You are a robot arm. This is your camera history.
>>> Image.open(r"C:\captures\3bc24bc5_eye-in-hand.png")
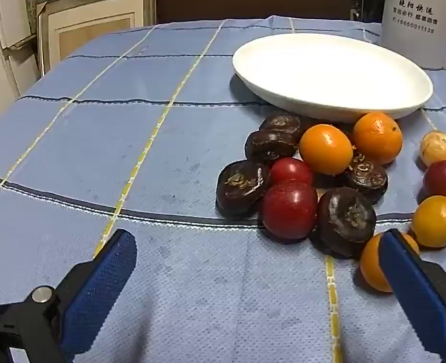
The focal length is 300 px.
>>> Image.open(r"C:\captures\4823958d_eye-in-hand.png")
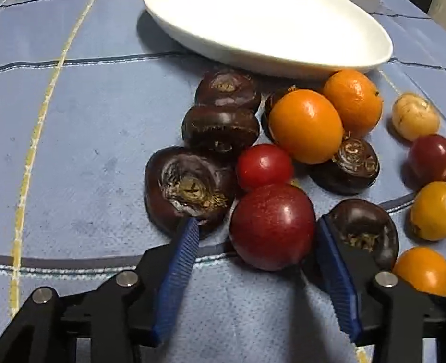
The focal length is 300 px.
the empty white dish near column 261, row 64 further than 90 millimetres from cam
yes
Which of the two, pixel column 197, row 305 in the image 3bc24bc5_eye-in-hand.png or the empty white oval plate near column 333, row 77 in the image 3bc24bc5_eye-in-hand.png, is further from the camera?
empty white oval plate near column 333, row 77 in the image 3bc24bc5_eye-in-hand.png
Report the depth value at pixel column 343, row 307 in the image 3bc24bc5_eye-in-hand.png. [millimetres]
153
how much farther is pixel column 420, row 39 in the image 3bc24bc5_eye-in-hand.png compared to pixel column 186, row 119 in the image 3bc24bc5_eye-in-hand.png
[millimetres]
59
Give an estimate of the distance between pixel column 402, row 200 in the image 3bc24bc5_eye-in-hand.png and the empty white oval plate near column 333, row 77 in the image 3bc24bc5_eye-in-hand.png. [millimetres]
220
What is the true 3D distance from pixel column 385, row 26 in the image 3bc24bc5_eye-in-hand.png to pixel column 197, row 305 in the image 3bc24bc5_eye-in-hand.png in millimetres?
532
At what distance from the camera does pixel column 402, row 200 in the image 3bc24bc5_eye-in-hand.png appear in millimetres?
206
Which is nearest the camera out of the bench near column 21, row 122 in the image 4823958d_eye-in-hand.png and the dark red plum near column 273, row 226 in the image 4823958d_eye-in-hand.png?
dark red plum
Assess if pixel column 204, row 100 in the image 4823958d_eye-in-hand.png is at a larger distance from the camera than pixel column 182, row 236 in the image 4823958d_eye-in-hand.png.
yes
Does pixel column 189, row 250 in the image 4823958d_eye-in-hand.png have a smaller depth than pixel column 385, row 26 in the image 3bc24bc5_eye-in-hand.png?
yes
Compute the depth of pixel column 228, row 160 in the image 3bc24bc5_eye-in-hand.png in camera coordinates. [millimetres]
258
